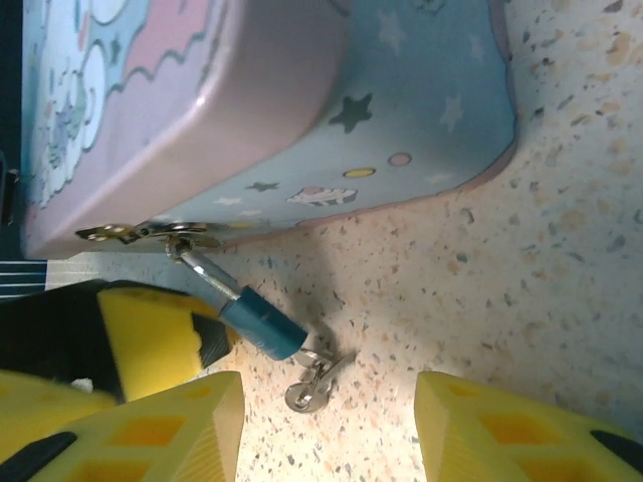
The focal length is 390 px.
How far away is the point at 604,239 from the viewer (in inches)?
3.02

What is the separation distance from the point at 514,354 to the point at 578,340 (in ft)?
0.045

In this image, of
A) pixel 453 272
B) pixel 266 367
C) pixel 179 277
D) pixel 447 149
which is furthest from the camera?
pixel 179 277

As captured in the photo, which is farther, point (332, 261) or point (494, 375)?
point (332, 261)

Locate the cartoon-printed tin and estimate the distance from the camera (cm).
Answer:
(402, 110), 6.0 cm

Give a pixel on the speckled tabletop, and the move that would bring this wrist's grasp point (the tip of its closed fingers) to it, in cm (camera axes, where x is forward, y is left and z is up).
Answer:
(522, 261), offset (-0.5, -4.3, 3.1)

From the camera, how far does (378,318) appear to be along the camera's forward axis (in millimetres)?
117

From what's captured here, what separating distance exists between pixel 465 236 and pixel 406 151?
0.125ft

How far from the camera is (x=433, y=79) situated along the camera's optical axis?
61mm

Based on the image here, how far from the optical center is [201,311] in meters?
0.165

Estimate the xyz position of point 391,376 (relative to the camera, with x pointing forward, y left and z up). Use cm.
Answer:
(11.3, -2.0, -3.8)

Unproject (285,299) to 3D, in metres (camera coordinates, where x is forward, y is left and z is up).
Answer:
(0.150, 0.014, -0.021)

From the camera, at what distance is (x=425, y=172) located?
0.269 feet

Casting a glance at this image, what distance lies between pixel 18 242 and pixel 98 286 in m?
0.556

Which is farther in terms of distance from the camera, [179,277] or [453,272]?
[179,277]

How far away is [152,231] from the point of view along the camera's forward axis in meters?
0.110

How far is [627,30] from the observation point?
2.95 inches

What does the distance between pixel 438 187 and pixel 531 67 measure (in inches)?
1.30

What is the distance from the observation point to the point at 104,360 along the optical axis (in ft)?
0.551
